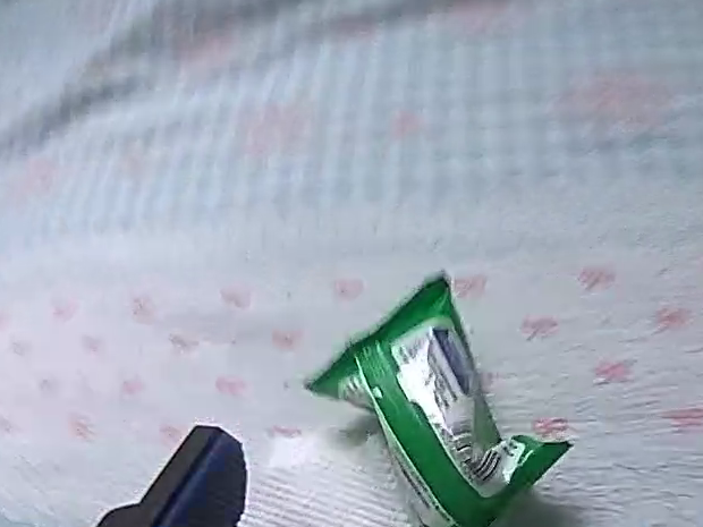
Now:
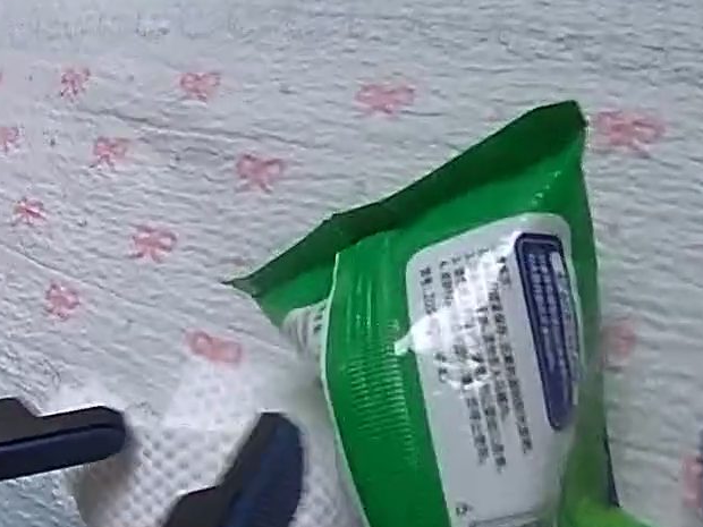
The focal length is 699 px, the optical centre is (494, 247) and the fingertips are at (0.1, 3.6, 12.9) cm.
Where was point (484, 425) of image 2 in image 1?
[438, 395]
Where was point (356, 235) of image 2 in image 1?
[361, 345]
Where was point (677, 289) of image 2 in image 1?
[507, 349]
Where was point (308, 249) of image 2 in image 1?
[336, 359]
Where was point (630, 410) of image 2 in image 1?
[498, 405]
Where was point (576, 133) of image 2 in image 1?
[447, 287]
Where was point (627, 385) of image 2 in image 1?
[494, 395]
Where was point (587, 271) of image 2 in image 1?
[465, 343]
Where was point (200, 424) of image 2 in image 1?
[294, 460]
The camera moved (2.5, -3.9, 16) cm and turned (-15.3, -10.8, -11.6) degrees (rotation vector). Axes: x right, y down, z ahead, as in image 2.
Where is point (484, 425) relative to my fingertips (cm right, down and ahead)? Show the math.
In image 1: (438, 395)
Lens distortion: small
Without the rotation = (438, 395) rotated by (15.3, 10.8, 11.6) degrees = (561, 206)
Disparity in y = 206 - 425 = -219 px
Pixels from centre = 206 - 247 = -41 px
Depth = (focal length * move down - pixels from centre * move ahead) / disparity = (699 * (-3.9) - (-41) * 16) / (-219) = (-2726.1 - (-656)) / (-219) = -2070.1 / (-219) = 9.5 cm
Right of the camera = (x - centre x) * depth / focal length = (484 - 494) * 9.5 / 699 = -0.1 cm
Down from the camera = (y - centre y) * depth / focal length = (425 - 247) * 9.5 / 699 = 2.4 cm
Offset = (right, down, depth) - fingertips = (-0.1, 2.4, 9.5) - (0.1, 3.6, 12.9) = (-0.2, -1.2, -3.4) cm
Between the fingers? no
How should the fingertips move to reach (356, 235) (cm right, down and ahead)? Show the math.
In image 1: (361, 345)
Lens distortion: small
Without the rotation = (361, 345) rotated by (15.3, 10.8, 11.6) degrees = (496, 143)
Disparity in x = 496 - 356 = 140 px
Pixels from centre = 496 - 494 = 2 px
Depth = (focal length * move right - pixels from centre * move ahead) / disparity = (699 * 2.5 - 2 * 16) / 140 = (1747.5 - 32) / 140 = 1715.5 / 140 = 12.3 cm
Right of the camera = (x - centre x) * depth / focal length = (356 - 494) * 12.3 / 699 = -2.4 cm
Down from the camera = (y - centre y) * depth / focal length = (235 - 247) * 12.3 / 699 = -0.2 cm
Offset = (right, down, depth) - fingertips = (-2.4, -0.2, 12.3) - (0.1, 3.6, 12.9) = (-2.5, -3.8, -0.6) cm
Between the fingers? no
